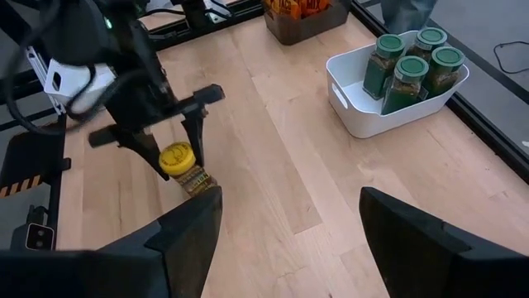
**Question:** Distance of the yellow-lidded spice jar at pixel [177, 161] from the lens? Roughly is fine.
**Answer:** About 35 cm.

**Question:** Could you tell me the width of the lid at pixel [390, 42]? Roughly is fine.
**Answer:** It measures about 4 cm.

